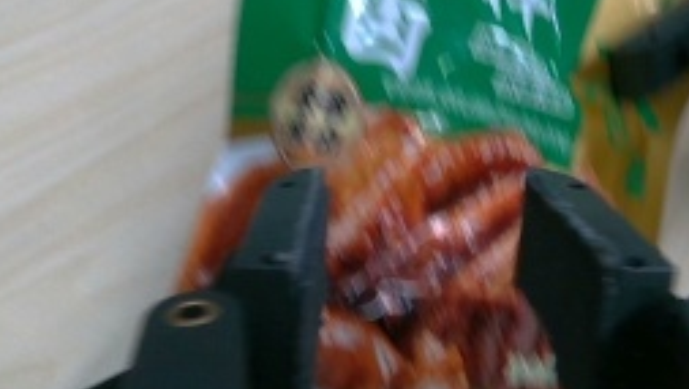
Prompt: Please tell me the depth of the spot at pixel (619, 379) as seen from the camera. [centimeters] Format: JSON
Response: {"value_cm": 7.4}

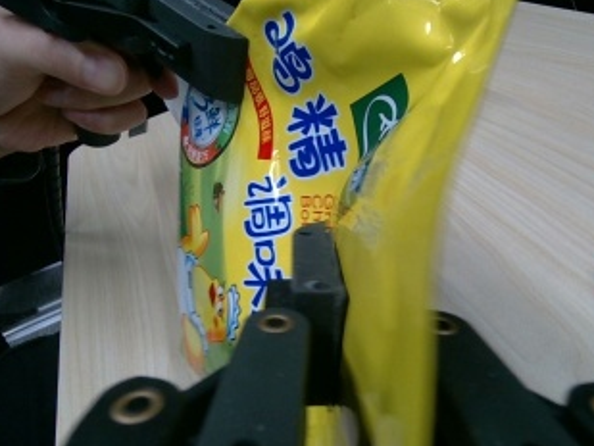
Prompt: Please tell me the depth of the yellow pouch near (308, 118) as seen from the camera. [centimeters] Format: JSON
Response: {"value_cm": 11.2}

